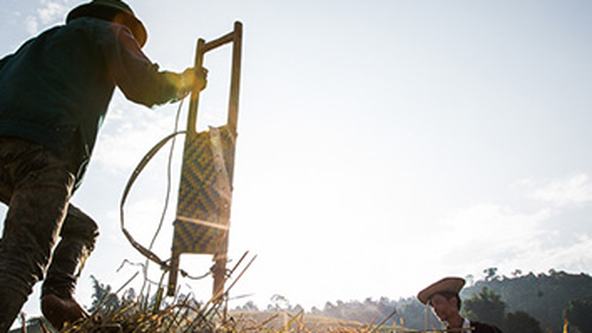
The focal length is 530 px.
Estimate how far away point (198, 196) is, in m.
3.166
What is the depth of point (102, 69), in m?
2.276
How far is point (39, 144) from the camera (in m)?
1.943
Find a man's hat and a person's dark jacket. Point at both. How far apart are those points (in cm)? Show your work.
Man's hat: pixel (102, 12), depth ≈ 256.4 cm
Person's dark jacket: pixel (49, 91), depth ≈ 206.0 cm
Difference in the image plane ≈ 46.2 cm
Depth difference = 256.4 - 206.0 = 50.4 cm
Straight-line distance = √(difference in the image plane² + depth difference²) = √(46.2² + 50.4²) = 68.4 cm
